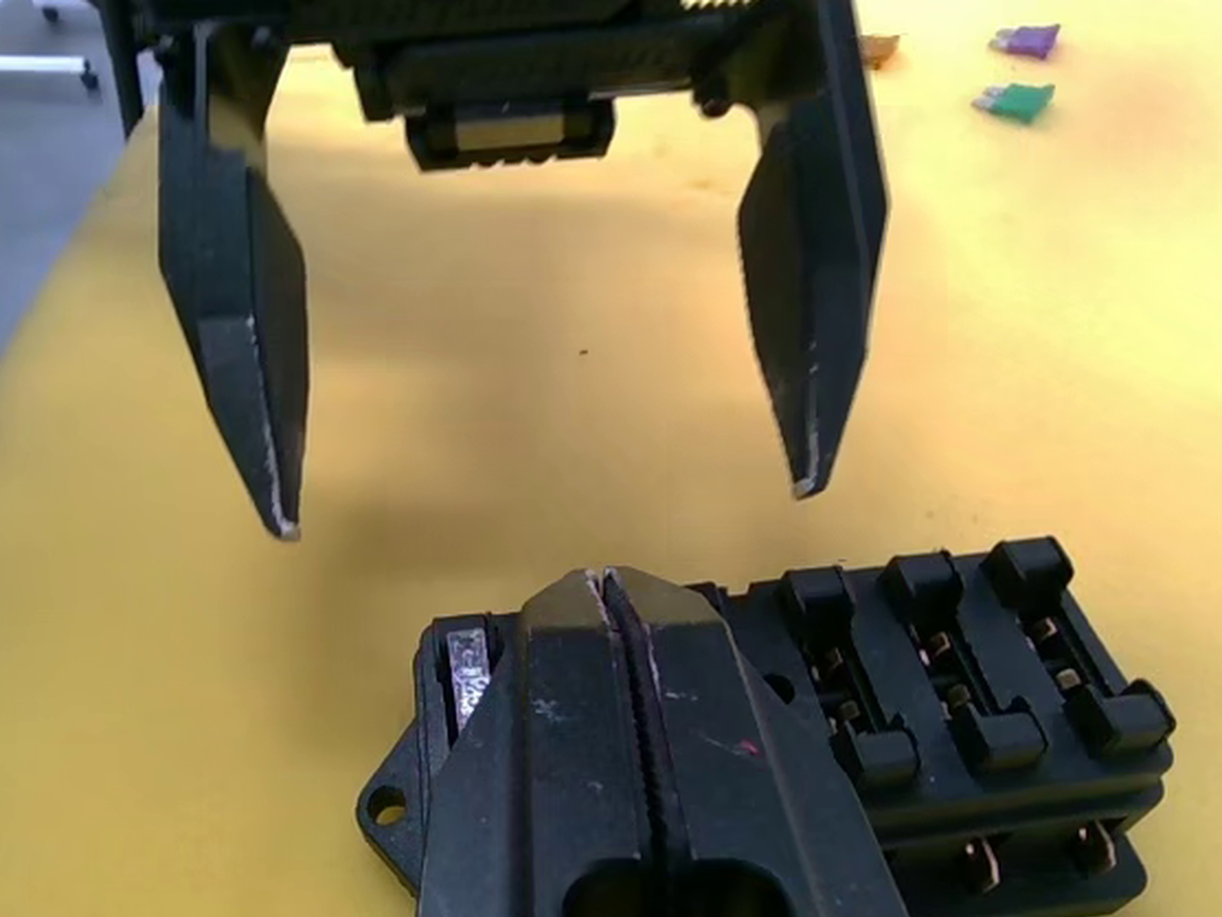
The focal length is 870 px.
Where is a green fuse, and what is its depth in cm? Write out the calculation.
Pixel: (1005, 99)
Edge pixels: (975, 104), (1047, 104)
Size in pixels = 1047 - 975 = 72 px
Real size ≈ 2.0 cm
Distance from the camera = focal length × real size / size in pixels = 870 × 2.0 / 72 = 24.2 cm
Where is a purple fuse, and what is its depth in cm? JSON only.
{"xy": [1032, 42], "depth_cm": 26.4}
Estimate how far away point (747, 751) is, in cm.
6.4
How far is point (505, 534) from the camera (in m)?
0.15
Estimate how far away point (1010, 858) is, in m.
0.11
